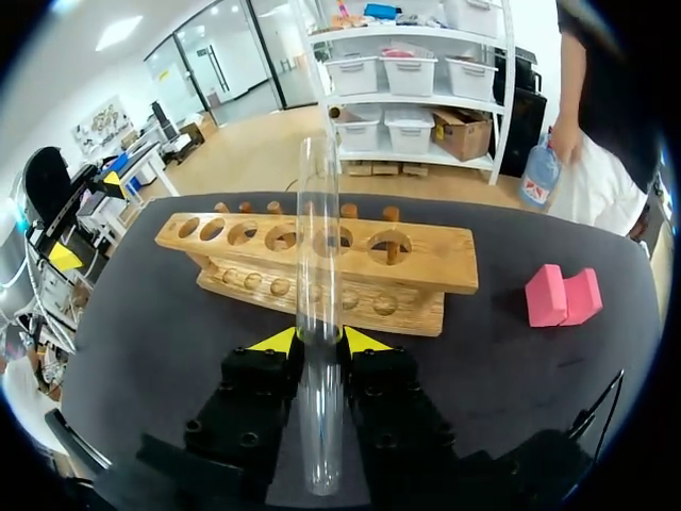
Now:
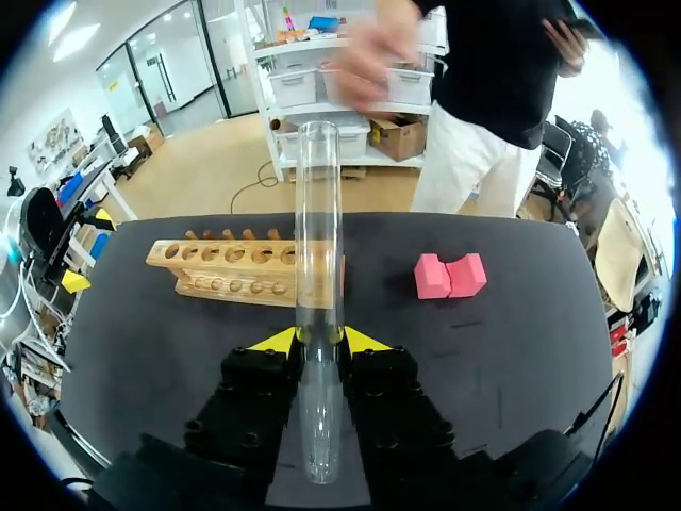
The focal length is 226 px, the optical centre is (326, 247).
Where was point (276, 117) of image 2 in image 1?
[335, 105]
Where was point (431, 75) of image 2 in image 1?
[494, 69]
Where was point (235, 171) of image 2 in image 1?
[291, 162]
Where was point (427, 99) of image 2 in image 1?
[491, 95]
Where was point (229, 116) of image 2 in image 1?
[284, 108]
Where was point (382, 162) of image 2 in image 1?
[446, 161]
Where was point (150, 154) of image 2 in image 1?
[202, 142]
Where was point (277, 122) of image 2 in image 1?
[336, 111]
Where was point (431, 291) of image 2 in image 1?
[552, 316]
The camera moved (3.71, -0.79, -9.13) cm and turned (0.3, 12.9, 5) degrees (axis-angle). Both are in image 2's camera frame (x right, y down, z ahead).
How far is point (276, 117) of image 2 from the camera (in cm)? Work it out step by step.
Same point in image 1: (335, 105)
Lens distortion: too large to triangulate
Depth by eye ≈ 122.5 cm
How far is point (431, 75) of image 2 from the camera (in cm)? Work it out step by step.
Same point in image 1: (494, 69)
Lens distortion: too large to triangulate
Depth by eye ≈ 89.5 cm
